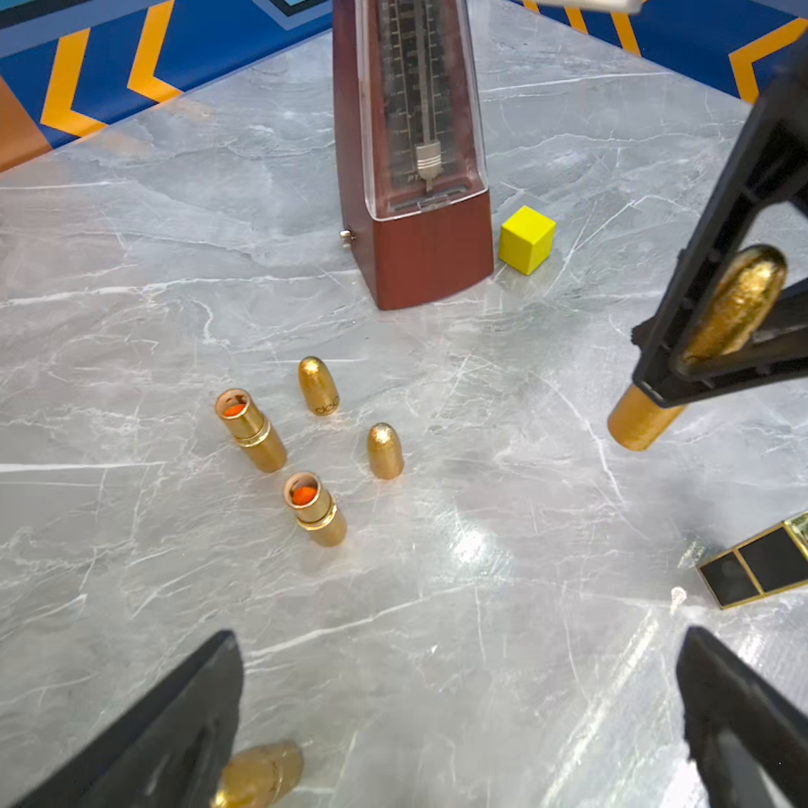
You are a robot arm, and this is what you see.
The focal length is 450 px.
> Does reaching the gold bullet-shaped lipstick at (646, 419) mean moving the hand left or right? Reply in plain English.
Confirmed: right.
> Would a 7 inches advance of the TCP along its approach vector fall short of the gold bullet-shaped lipstick at (646, 419)?
no
